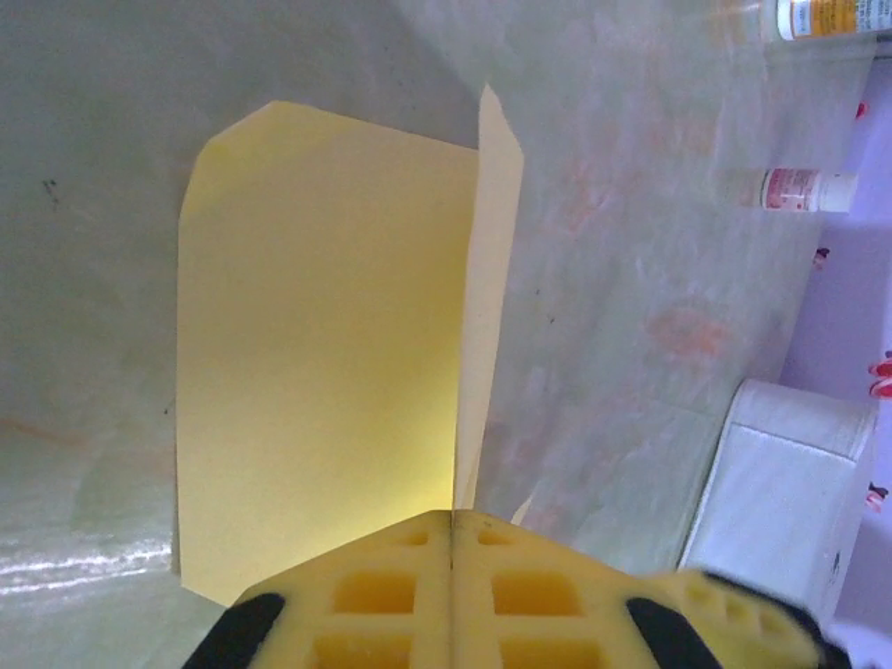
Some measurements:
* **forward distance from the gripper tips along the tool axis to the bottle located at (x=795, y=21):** 0.300 m
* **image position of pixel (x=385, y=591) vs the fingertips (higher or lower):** lower
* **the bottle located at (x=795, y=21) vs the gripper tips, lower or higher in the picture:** higher
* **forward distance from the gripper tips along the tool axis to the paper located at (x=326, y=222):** 0.049 m
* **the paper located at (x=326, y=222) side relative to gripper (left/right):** left
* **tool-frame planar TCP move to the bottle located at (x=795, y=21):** 0.196 m to the right, 0.077 m up
